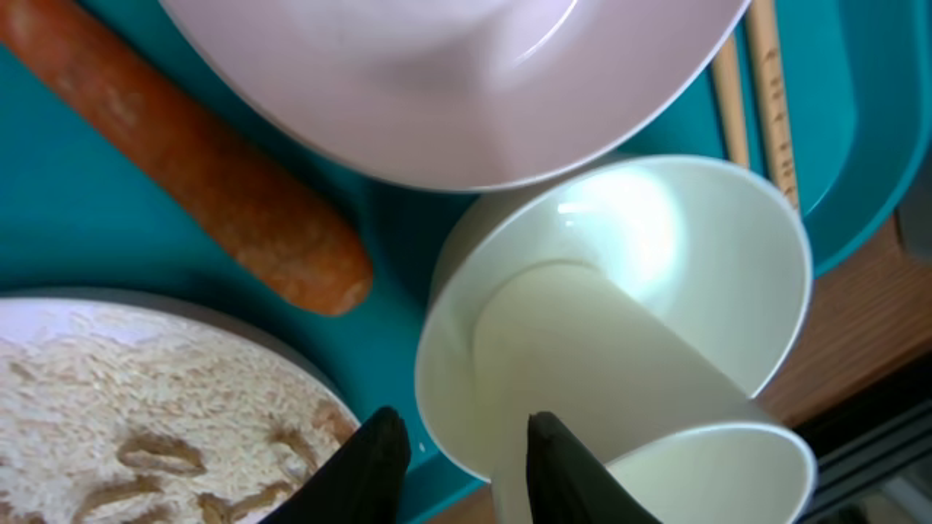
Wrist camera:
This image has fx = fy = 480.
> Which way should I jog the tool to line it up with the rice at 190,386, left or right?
Left for the rice at 190,386.
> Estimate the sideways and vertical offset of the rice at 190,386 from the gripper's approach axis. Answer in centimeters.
Go 9.2 centimeters left and 3.4 centimeters down.
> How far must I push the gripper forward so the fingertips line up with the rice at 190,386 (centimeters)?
Looks like 5.2 centimeters.
